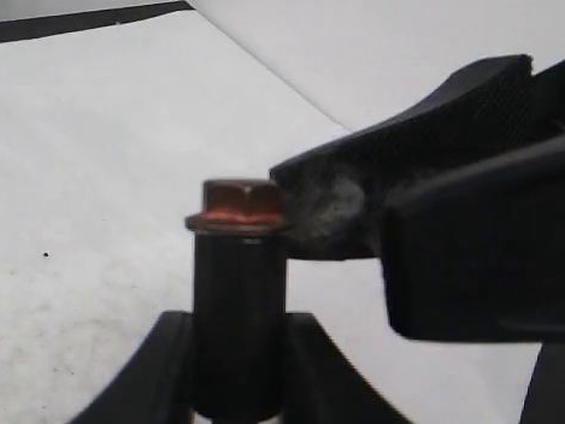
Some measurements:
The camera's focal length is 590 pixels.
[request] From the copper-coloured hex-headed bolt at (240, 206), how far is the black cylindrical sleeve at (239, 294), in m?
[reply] Around 0.016 meters.
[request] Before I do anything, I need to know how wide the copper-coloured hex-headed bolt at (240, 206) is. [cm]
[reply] 1.5 centimeters wide.
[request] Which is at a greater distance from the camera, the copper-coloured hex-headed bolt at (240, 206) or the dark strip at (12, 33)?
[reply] The dark strip is deeper.
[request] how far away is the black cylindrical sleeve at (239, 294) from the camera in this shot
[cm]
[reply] Roughly 10.4 centimeters.
